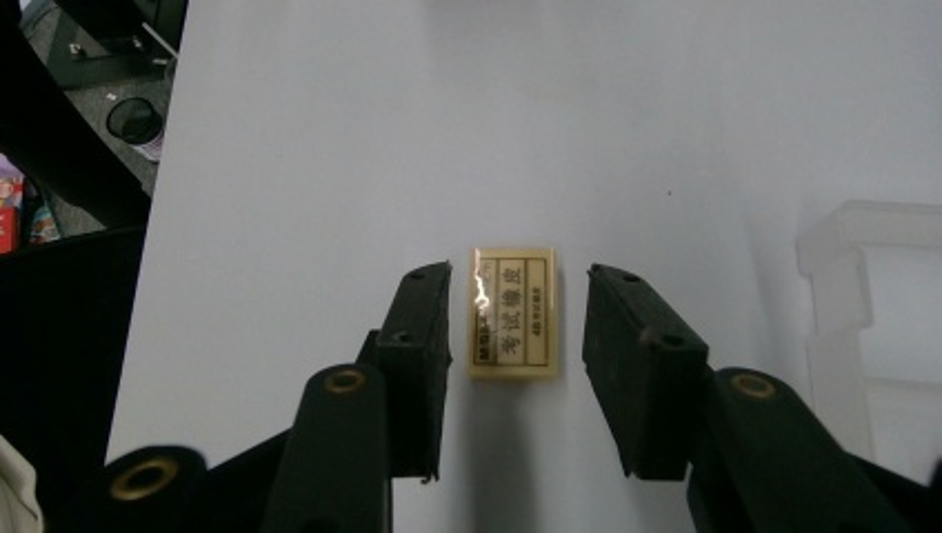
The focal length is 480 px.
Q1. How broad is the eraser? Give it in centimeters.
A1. Approximately 2.2 cm.

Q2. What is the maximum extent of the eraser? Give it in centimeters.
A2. Approximately 3.2 cm.

